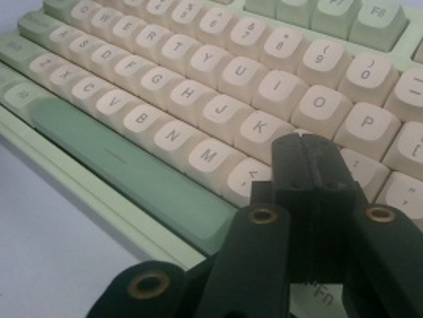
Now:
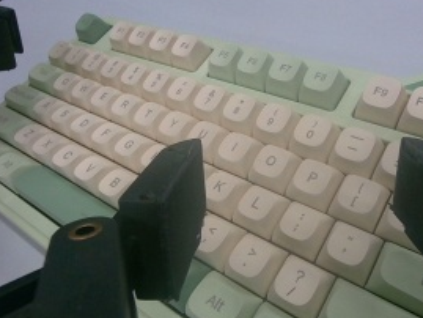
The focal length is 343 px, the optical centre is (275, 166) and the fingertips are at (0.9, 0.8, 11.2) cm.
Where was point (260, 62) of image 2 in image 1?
out of view
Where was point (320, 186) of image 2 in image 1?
[376, 132]
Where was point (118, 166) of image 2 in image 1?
[143, 101]
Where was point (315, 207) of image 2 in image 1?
[368, 154]
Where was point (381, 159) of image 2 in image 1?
out of view
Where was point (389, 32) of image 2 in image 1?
out of view
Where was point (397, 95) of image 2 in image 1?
out of view
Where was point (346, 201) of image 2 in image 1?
[407, 149]
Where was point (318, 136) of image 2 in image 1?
[375, 77]
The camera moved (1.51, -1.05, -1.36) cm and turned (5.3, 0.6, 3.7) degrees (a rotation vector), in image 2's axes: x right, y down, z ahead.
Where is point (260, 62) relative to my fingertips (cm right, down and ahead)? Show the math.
Same point in image 1: out of view, so can't triangulate
Estimated depth ≈ 16.7 cm
Right of the camera = (x − centre x) × depth / focal length = (260 − 275) × 16.7 / 343 = -0.7 cm
Down from the camera = (y − centre y) × depth / focal length = (62 − 166) × 16.7 / 343 = -5.1 cm
From the fingertips = (right, down, depth) − fingertips = (-0.7, -5.1, 16.7) − (0.9, 0.8, 11.2) = (-1.6, -5.9, 5.5) cm
Between the fingers? no
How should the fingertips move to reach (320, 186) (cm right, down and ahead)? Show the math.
Same point in image 1: (376, 132)
Lens distortion: small
Corrected for the turn = (376, 132) rotated by (-5.3, -0.6, -3.7) degrees = (370, 158)
Disparity in x = 370 − 320 = 50 px
Pixels from centre = 370 − 275 = 95 px
Depth = (focal length × move right − pixels from centre × move ahead) / disparity = (343 × 1.51 − 95 × (-1.36)) / 50 = (517.93 − (-129.2)) / 50 = 647.13 / 50 = 12.9 cm
Right of the camera = (x − centre x) × depth / focal length = (320 − 275) × 12.9 / 343 = 1.7 cm
Down from the camera = (y − centre y) × depth / focal length = (186 − 166) × 12.9 / 343 = 0.8 cm
From the fingertips = (right, down, depth) − fingertips = (1.7, 0.8, 12.9) − (0.9, 0.8, 11.2) = (0.8, 0.0, 1.7) cm
Between the fingers? no
